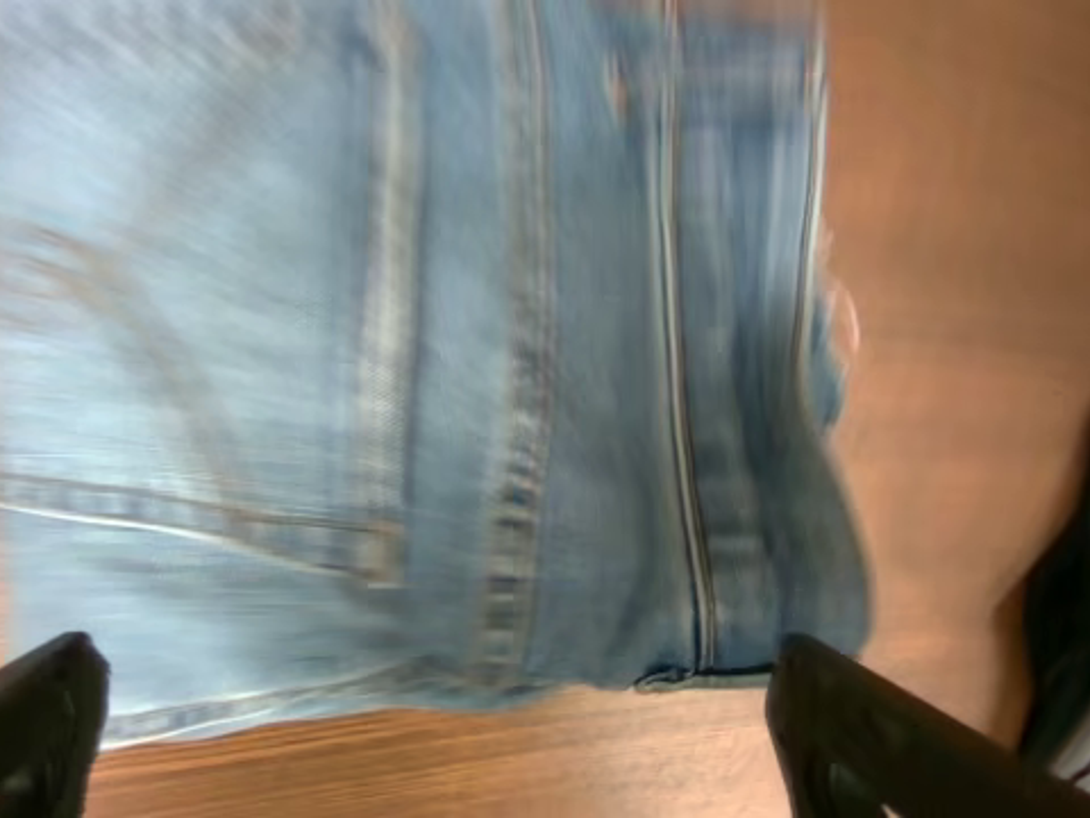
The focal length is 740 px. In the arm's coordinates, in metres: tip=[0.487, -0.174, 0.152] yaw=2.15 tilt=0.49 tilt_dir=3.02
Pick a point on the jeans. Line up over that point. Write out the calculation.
Jeans: pixel (412, 401)
Where the gripper would land: (285, 473)
Offset right in the image ≈ 0.043 m
Offset up in the image ≈ 0.023 m
Image right, in the arm's axes = (cos(yaw), sin(yaw)) = (cos(2.15), sin(2.15)) = (-0.547, 0.837)
Image up, in the arm's axes = (-sin(yaw), cos(yaw)) = (-0.837, -0.547)
Move = offset right * image right + offset up * image up = 0.043 * (-0.547, 0.837) + 0.023 * (-0.837, -0.547) = (-0.043, 0.023) m
New position = tip + move = (0.487, -0.174) + (-0.043, 0.023) = (0.444, -0.151) m
Distance to move = sqrt((-0.043)^2 + 0.023^2) = 0.049 m
Lined up already (within 0.02 m)? 0.049 >= 0.02, so no
